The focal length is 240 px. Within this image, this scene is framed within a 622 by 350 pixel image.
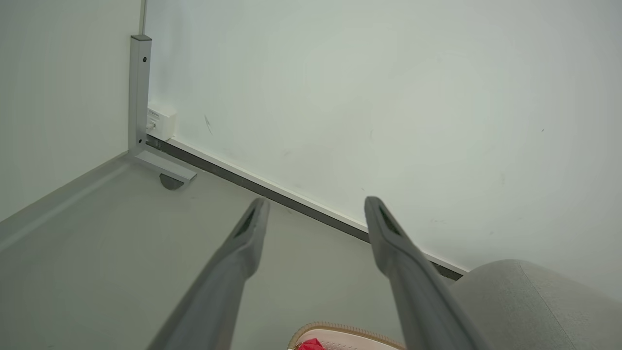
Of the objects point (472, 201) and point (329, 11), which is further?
point (472, 201)

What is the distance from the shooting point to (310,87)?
0.66 meters

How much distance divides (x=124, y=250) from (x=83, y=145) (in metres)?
0.25

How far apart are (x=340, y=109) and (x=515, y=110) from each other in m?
0.46

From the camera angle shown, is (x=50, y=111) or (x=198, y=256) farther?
(x=198, y=256)

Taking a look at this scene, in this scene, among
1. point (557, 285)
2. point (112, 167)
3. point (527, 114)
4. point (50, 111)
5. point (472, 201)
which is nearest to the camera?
point (50, 111)

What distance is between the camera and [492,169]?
2.301ft

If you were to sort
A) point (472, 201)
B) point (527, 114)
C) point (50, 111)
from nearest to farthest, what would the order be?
point (50, 111) → point (527, 114) → point (472, 201)

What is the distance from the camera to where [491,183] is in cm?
72.5

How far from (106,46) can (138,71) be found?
0.09m

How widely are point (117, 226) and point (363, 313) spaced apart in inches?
26.83

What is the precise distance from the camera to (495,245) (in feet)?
2.77

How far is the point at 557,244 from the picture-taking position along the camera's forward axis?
0.80 metres

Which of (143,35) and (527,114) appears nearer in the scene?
(143,35)

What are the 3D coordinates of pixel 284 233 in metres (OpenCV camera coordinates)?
(-0.089, 0.155, 0.776)

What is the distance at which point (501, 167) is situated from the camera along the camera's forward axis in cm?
69.4

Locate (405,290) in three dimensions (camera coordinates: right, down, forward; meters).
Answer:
(0.028, 0.031, 0.069)

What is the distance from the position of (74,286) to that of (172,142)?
490 mm

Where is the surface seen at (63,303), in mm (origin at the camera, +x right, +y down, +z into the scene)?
(-459, 218, 411)

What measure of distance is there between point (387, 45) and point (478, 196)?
1.796ft

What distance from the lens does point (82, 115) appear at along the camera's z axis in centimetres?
46.5

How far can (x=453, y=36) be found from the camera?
1.802ft

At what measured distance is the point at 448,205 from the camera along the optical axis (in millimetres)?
786
